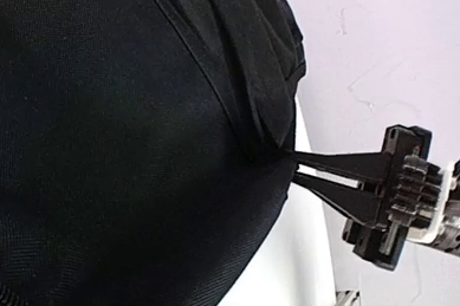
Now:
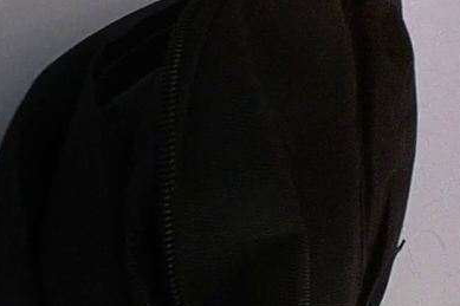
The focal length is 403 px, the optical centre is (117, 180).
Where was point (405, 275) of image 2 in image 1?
hidden
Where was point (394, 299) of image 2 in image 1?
hidden
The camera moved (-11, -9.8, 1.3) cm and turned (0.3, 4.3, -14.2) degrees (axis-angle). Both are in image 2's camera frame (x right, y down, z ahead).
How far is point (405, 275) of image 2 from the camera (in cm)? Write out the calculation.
Same point in image 1: hidden, so can't triangulate
Estimated depth ≈ 54.7 cm
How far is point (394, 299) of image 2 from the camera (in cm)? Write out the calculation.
Same point in image 1: hidden, so can't triangulate
Estimated depth ≈ 55.5 cm
